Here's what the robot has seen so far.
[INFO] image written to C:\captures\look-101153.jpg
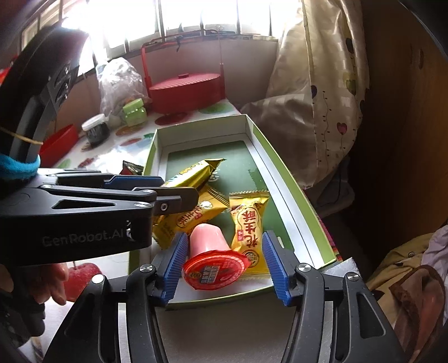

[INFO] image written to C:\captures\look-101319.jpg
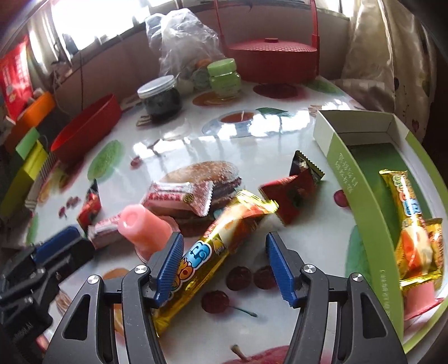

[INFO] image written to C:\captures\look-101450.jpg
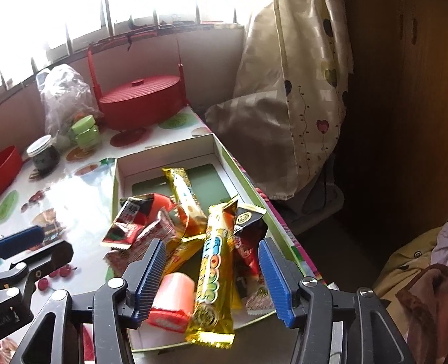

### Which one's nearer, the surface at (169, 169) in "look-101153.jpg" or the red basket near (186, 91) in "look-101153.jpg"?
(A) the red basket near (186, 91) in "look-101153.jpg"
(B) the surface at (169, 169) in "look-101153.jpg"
B

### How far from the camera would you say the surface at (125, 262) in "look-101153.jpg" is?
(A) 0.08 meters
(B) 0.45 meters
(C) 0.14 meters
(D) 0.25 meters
C

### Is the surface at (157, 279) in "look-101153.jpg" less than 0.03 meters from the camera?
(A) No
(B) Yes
A

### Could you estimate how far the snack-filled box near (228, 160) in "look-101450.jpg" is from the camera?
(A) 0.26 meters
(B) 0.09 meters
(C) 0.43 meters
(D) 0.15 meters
A

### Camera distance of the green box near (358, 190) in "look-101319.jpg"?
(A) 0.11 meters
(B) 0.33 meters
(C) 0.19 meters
A

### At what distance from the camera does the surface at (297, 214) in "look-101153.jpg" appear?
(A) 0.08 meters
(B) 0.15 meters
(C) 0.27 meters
B

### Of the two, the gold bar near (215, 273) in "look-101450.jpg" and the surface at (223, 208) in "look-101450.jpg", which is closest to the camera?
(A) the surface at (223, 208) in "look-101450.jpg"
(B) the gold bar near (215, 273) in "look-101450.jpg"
B

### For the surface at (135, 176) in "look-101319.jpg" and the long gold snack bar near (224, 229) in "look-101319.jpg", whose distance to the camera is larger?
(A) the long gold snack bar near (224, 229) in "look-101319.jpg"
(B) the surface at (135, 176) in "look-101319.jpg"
B

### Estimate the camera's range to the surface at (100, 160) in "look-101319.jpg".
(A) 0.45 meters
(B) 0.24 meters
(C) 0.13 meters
B

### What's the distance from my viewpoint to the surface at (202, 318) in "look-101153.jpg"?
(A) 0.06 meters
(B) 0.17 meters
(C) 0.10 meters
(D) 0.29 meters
C

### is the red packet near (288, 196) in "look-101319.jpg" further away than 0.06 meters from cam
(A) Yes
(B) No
A

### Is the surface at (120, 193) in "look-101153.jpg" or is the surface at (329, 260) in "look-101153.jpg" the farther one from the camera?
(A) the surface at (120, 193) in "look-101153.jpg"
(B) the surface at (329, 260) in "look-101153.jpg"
B

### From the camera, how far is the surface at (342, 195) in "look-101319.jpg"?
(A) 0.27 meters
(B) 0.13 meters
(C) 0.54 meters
B

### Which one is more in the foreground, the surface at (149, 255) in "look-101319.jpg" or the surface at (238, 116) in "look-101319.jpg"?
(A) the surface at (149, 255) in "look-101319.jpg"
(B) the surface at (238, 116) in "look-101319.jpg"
A

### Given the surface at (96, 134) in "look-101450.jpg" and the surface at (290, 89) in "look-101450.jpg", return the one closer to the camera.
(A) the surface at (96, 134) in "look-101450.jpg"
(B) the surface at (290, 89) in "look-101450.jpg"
A

